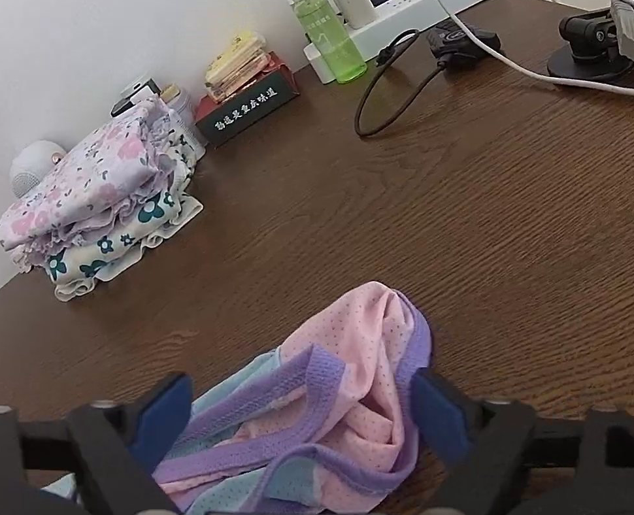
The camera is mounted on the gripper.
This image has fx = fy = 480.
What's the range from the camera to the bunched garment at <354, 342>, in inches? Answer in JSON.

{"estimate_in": 5.9}

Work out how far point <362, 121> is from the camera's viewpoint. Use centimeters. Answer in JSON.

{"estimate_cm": 35.1}

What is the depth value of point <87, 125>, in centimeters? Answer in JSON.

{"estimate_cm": 55.5}

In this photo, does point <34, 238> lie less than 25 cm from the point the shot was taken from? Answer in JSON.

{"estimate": false}

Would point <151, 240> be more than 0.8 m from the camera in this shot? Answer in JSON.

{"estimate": false}

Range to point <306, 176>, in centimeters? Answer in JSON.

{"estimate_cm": 33.5}

